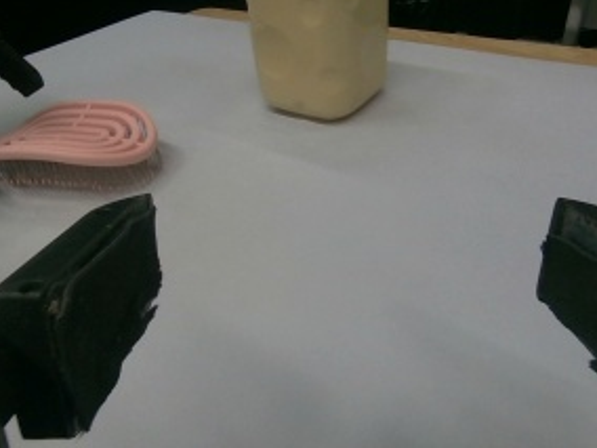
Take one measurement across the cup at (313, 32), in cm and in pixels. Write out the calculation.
True span ≈ 9.9 cm
Endpoints: (251, 32), (387, 32)
Span in the image = 387 − 251 = 136 px
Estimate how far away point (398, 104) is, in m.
0.350
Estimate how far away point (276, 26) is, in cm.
30.7
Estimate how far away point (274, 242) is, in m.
0.238
